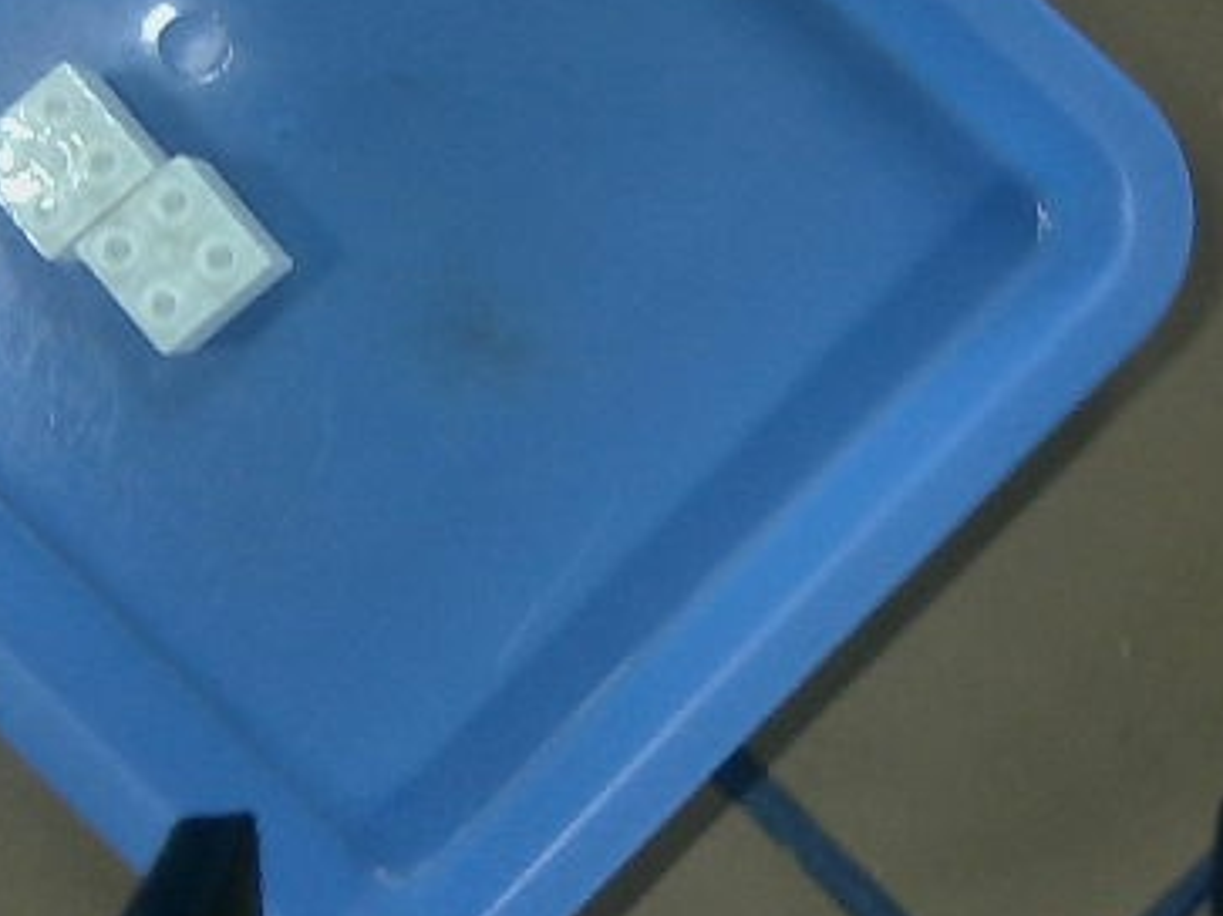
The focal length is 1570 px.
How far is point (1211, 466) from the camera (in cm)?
35.0
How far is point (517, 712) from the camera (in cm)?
35.9
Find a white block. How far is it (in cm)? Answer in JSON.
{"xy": [183, 254], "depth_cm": 34.5}
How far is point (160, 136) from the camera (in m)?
0.37
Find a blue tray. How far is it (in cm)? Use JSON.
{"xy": [715, 213], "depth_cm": 35.8}
